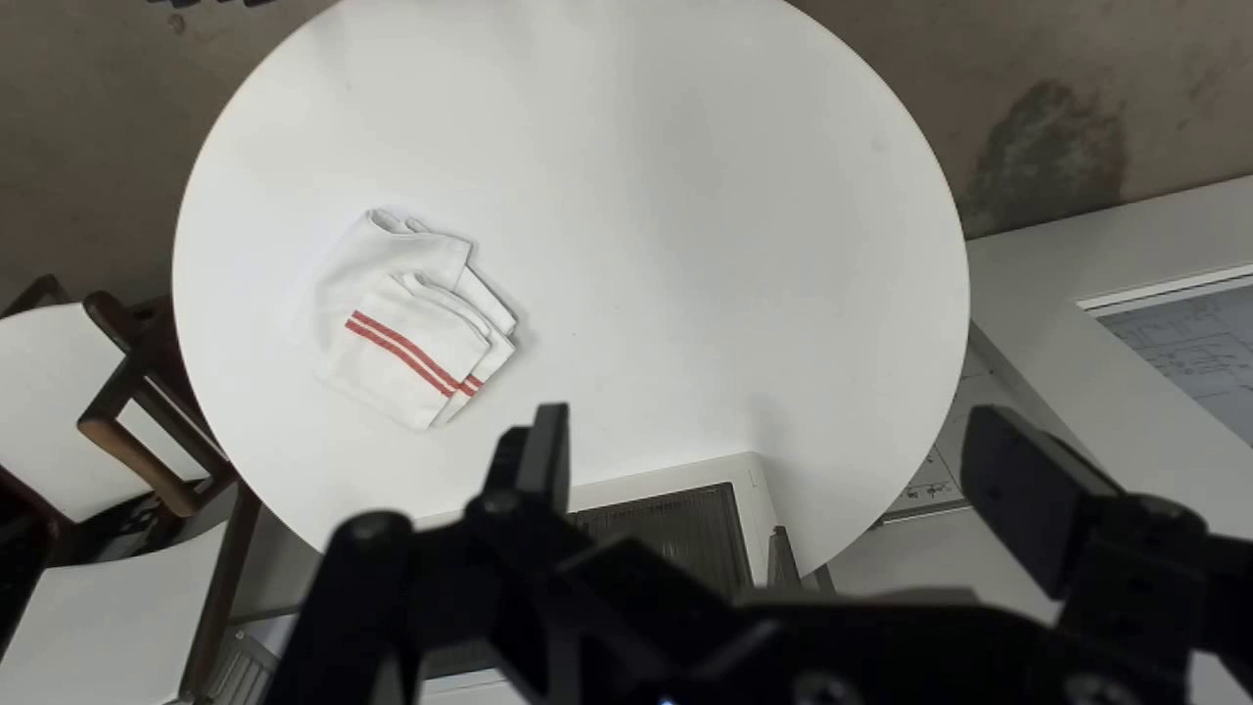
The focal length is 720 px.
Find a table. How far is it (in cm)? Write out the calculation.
Pixel: (684, 196)
Edges: (174, 258), (969, 295)
Apparent span = √((969 - 174)² + (295 - 258)²) = 796 px
True span ≈ 84.4 cm
Distance from the camera = focal length · true span / apparent span = 720 · 84.4 / 796 = 76.3 cm
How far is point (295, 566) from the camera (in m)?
1.426
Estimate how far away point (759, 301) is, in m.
0.777
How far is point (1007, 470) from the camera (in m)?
0.144
